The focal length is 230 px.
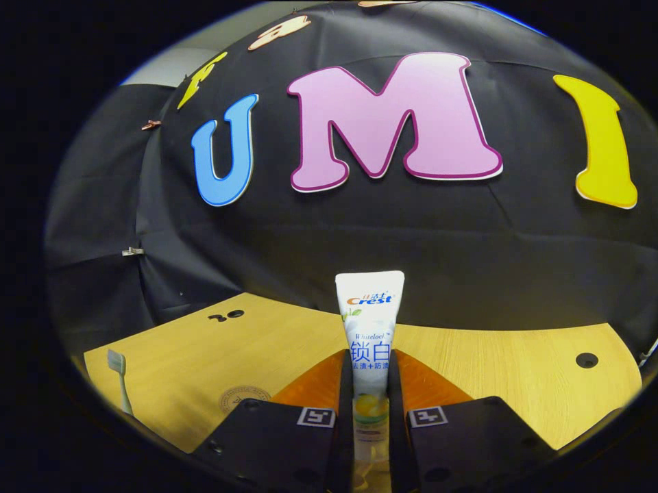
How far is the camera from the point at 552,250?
217 mm

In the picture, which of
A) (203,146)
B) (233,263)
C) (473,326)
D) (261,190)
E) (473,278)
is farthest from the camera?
(233,263)

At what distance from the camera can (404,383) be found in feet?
0.28

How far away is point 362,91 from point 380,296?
14.56 inches

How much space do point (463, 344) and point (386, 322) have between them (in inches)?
12.89

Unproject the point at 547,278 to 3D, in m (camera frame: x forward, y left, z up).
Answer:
(0.232, -0.365, -0.060)

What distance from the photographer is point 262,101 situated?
38.0 cm

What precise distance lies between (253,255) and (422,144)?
50.2 centimetres

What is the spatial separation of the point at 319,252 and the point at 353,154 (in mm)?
228

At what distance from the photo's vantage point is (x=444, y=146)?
0.860ft

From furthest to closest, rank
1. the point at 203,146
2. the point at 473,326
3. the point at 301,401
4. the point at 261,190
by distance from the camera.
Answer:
the point at 203,146 > the point at 261,190 > the point at 473,326 > the point at 301,401

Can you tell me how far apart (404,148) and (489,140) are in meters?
0.13

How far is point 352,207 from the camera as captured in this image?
375mm

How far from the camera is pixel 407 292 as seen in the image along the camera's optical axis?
39.4cm

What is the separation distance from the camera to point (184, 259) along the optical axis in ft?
2.48

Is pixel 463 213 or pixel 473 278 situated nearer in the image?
pixel 463 213

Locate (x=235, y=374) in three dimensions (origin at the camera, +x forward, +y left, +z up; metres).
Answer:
(0.321, 0.189, -0.263)

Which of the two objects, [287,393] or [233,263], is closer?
[287,393]

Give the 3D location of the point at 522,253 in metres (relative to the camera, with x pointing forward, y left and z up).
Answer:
(0.250, -0.303, -0.009)

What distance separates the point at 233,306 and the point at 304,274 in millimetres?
333

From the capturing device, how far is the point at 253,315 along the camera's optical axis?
0.59 metres

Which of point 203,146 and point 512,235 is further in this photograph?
point 203,146

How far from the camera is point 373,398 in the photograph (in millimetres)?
100
